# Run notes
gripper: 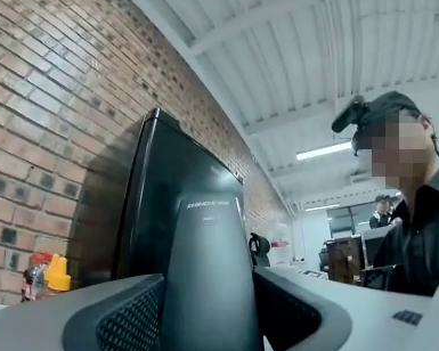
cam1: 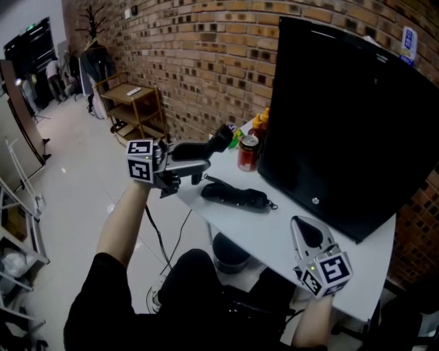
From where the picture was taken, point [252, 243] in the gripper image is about 1.3 meters away.
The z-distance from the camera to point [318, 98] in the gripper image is 2.2 meters.
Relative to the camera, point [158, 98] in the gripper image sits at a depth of 0.9 meters.
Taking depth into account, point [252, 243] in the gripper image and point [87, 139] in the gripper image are 1.3 meters apart.
